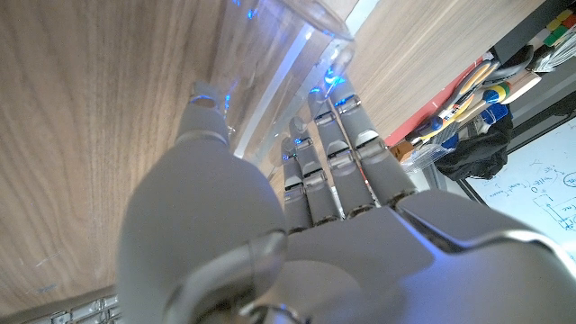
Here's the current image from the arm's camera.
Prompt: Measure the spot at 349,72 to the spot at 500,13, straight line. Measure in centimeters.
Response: 21.1 cm

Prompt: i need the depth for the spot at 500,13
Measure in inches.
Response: 9.5 in

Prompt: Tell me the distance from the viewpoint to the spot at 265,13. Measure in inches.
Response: 5.1 in

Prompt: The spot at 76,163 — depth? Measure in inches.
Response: 6.2 in

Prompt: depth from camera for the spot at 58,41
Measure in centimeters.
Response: 10.1 cm

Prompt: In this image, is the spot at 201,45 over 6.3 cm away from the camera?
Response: yes

